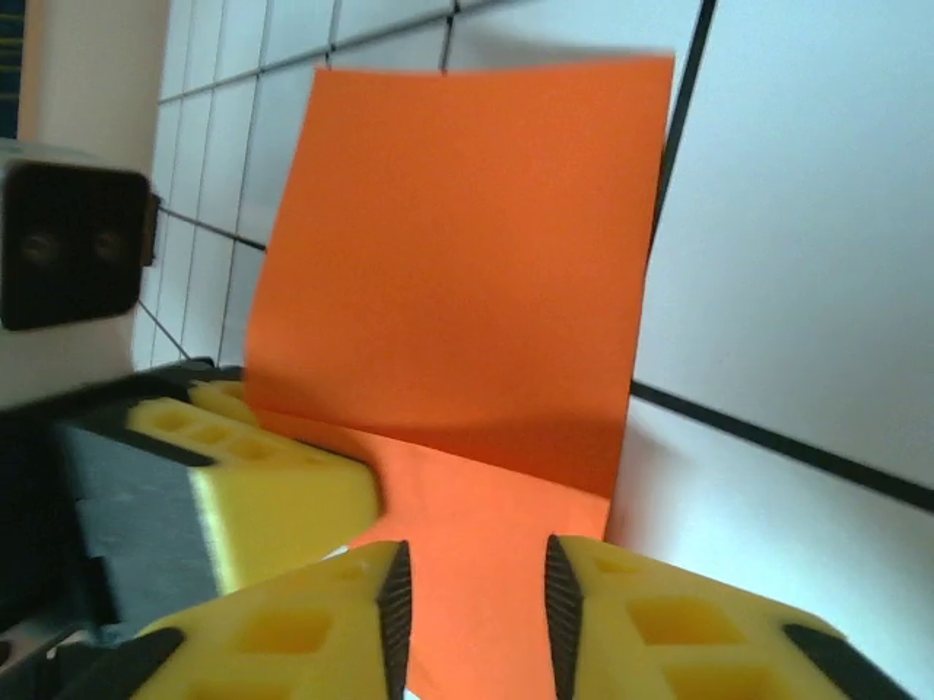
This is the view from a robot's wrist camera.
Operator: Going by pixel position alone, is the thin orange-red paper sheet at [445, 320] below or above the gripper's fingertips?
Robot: above
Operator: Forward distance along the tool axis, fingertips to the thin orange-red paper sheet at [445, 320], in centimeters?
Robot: 7.0 centimeters
